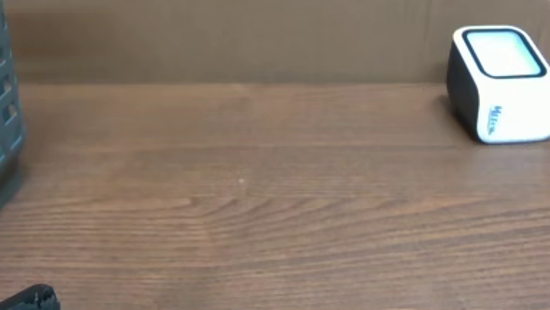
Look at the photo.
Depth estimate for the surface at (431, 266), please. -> 321 millimetres
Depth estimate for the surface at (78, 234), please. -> 368 millimetres
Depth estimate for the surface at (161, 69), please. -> 631 millimetres
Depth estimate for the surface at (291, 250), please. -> 342 millimetres
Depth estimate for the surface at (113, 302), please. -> 309 millimetres
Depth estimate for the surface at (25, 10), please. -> 597 millimetres
